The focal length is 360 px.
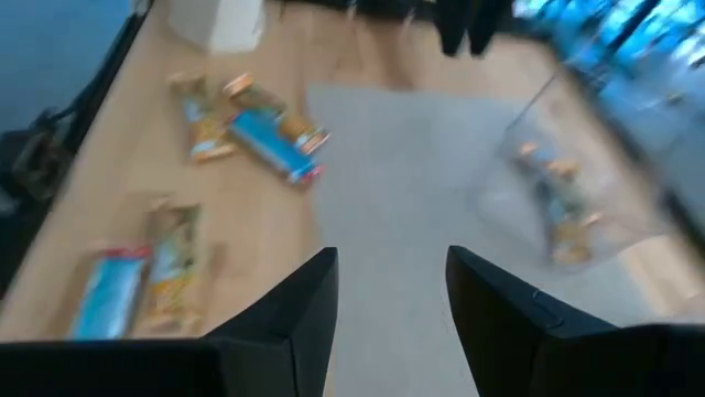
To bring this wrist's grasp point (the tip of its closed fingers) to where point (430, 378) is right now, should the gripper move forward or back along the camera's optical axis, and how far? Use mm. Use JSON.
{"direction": "forward", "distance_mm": 176}

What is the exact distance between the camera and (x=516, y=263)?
1.220 ft

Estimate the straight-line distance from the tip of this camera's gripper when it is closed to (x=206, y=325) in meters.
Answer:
0.231

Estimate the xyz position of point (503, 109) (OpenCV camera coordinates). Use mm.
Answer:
(223, -138, 551)

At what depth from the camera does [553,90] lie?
612 millimetres

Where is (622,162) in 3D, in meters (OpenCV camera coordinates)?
(0.386, -0.053, 0.519)

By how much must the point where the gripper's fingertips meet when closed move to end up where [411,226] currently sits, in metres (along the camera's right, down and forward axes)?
(0.045, 0.011, 0.271)

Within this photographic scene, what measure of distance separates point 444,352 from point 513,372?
0.258m

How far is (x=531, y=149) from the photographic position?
1.641 ft

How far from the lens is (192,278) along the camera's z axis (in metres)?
0.296

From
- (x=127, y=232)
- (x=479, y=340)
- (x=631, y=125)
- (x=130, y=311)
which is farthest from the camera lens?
(x=631, y=125)

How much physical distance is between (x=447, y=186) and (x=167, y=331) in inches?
12.49

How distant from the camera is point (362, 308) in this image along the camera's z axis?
0.313 metres

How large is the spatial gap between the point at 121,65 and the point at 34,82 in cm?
8.7

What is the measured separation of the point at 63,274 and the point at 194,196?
0.118 meters

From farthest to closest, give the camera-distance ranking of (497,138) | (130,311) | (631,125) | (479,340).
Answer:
(631,125) > (497,138) > (130,311) > (479,340)

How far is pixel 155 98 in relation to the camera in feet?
1.364

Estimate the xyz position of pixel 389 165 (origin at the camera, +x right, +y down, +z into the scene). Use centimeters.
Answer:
(3.6, -3.9, 42.7)

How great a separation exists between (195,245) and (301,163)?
13.0 centimetres

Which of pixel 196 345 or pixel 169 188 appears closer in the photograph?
pixel 196 345

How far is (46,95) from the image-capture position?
0.385 metres

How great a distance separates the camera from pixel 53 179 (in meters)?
0.311

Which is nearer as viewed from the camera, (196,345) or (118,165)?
(196,345)

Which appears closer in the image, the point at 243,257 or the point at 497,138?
the point at 243,257

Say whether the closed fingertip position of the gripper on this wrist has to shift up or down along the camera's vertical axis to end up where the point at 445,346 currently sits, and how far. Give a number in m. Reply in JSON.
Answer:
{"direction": "down", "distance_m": 0.108}

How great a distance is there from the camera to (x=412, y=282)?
33.8 cm

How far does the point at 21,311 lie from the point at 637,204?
0.652 m
